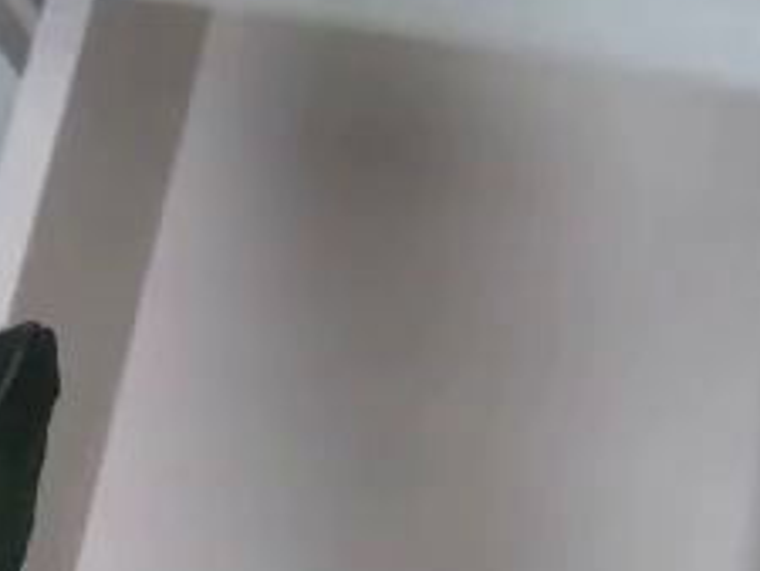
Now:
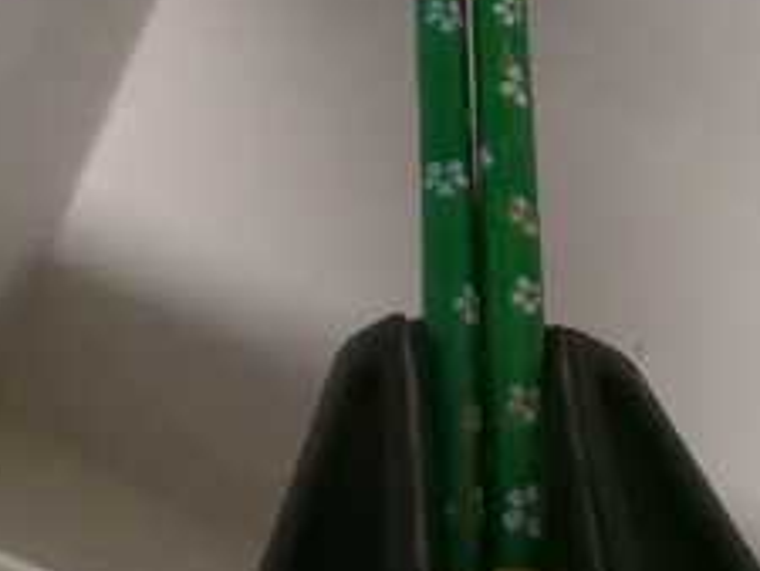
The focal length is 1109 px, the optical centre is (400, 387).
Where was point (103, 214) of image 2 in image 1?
out of view
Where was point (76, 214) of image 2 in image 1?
out of view
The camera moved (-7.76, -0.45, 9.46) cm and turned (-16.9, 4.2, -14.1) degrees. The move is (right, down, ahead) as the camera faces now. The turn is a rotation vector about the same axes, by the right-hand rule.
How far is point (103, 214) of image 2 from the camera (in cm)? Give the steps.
Match in image 1: out of view, so can't triangulate
Depth by eye ≈ 39.5 cm
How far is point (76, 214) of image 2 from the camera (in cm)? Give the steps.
Match in image 1: out of view, so can't triangulate
Depth by eye ≈ 39.5 cm
